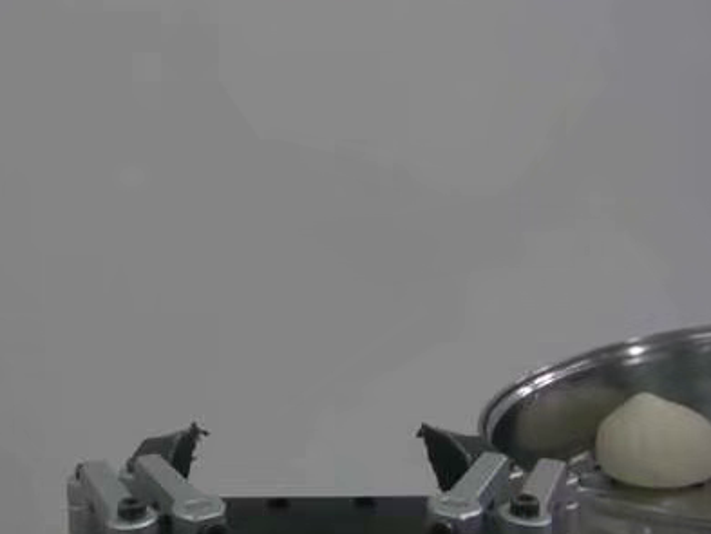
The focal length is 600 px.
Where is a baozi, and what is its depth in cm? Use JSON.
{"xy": [659, 438], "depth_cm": 38.0}
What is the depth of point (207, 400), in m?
0.646
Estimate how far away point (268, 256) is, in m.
0.622
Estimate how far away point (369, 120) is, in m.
0.602
